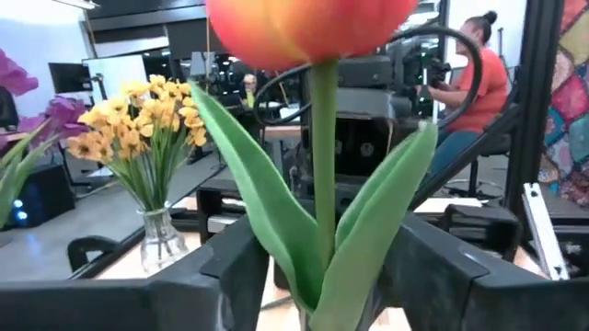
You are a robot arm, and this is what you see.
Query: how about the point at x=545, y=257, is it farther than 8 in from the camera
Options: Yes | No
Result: Yes
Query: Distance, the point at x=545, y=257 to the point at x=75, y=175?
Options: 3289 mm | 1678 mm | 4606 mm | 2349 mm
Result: 4606 mm
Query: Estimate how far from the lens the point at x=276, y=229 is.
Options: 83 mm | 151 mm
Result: 83 mm
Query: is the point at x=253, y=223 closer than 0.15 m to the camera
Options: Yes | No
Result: Yes
